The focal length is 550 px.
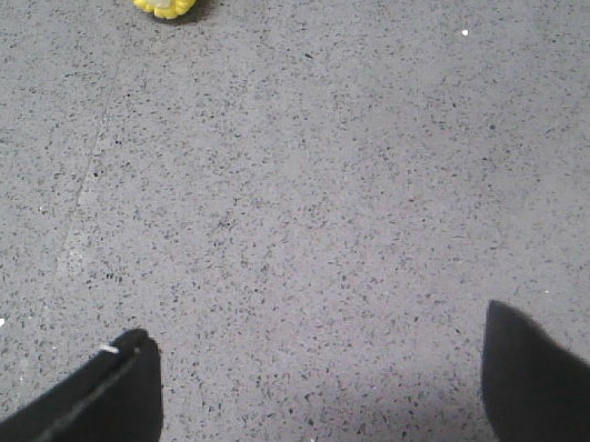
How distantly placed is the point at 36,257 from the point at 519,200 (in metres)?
0.263

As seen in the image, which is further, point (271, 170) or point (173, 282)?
point (271, 170)

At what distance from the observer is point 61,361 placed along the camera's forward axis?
268 millimetres

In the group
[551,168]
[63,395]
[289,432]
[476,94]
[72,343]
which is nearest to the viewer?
[63,395]

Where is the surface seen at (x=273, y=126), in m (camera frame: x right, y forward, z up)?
(-0.013, 0.334, 0.058)

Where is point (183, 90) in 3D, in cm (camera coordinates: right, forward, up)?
(-7.1, 35.1, 8.3)

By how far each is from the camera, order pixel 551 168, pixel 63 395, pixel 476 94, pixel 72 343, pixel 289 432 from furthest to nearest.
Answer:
pixel 476 94
pixel 551 168
pixel 72 343
pixel 289 432
pixel 63 395

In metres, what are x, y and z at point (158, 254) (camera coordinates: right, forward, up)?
(-0.072, 0.293, -0.018)

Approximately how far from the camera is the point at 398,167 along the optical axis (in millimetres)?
315

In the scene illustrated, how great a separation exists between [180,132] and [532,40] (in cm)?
23.9

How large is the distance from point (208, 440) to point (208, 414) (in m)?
0.011

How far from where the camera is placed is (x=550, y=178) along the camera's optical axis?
307 millimetres

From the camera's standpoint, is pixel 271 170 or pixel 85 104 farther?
pixel 85 104

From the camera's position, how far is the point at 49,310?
281 millimetres

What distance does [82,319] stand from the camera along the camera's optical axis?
278 mm

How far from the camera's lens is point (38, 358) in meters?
0.269

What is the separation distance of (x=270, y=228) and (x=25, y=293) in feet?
0.422

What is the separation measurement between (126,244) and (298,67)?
6.23 inches

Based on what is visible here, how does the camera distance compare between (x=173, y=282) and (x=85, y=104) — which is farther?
(x=85, y=104)

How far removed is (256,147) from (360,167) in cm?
6.3

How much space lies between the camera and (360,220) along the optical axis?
0.980 feet

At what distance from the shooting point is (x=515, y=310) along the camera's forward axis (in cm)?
27.0

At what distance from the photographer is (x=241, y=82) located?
0.352 metres
